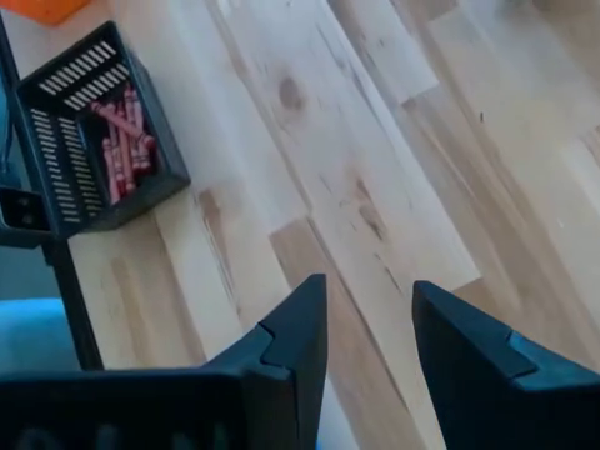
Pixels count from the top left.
(1) The surface at (66, 211) vs the surface at (579, 21): is the first one farther from the camera? Answer in JSON.
Solution: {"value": true}
(2) Using depth, how far is the surface at (579, 21) from the surface at (231, 223), in centimeters? No need to be exact. Answer in JSON.
Solution: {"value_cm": 31}
(3) Which is further into the scene, the surface at (231, 223) or the surface at (568, 278)? Answer in JSON.
Solution: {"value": "surface at (231, 223)"}
(4) What distance is the surface at (286, 136) from the camera at, in centimeters? No need to be exact. Answer in JSON.
Solution: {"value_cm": 34}
